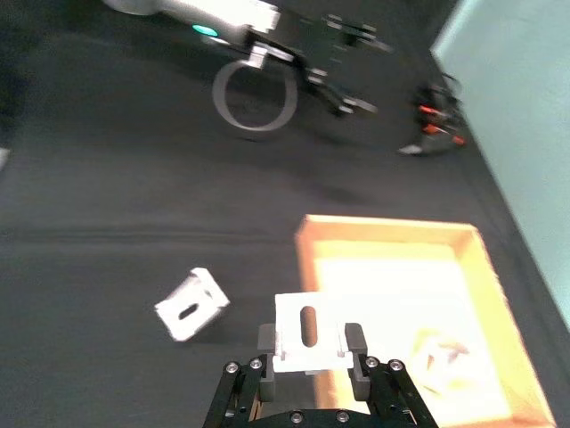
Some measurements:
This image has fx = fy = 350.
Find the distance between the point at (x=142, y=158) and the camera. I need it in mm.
357 millimeters
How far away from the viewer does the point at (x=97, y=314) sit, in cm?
27.6 centimeters
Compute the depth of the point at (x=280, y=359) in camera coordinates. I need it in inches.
5.7 inches
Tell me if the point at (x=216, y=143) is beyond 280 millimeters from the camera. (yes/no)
Yes
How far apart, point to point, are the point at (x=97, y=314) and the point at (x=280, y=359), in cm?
19.8 centimeters
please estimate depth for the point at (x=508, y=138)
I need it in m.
0.771 meters
